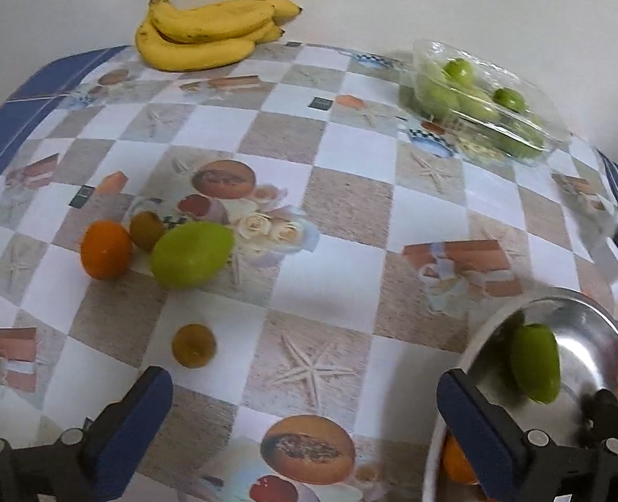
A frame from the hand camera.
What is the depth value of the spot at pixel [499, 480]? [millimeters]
around 56 mm

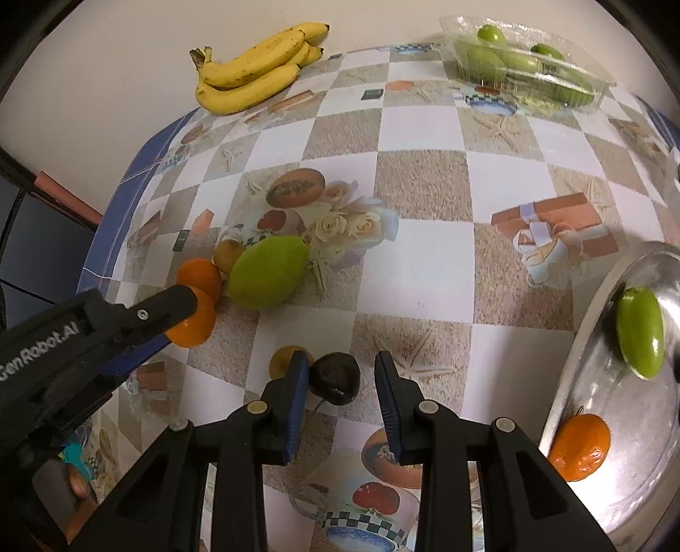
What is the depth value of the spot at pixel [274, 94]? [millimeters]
around 275 mm

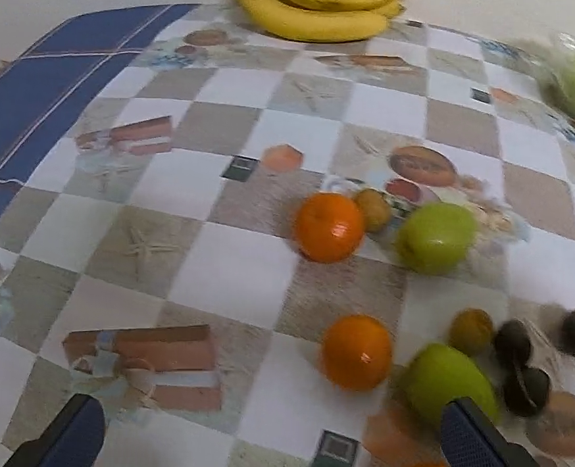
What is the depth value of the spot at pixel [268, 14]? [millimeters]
around 401 mm

